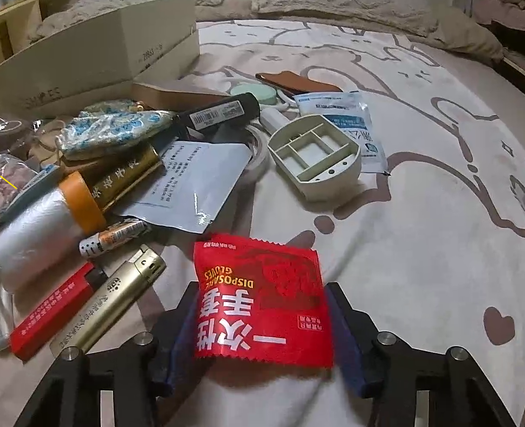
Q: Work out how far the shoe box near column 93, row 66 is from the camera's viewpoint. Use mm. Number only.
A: 174
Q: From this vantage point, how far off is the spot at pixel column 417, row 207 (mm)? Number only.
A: 163
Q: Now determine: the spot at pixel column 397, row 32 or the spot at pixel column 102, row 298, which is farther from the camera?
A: spot at pixel column 397, row 32
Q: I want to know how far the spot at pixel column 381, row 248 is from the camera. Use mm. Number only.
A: 140
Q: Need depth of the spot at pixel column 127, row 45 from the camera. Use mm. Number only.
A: 169
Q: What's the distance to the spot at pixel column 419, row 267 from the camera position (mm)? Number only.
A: 131
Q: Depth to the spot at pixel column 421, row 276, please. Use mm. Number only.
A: 127
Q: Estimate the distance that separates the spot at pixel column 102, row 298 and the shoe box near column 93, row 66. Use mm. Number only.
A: 202
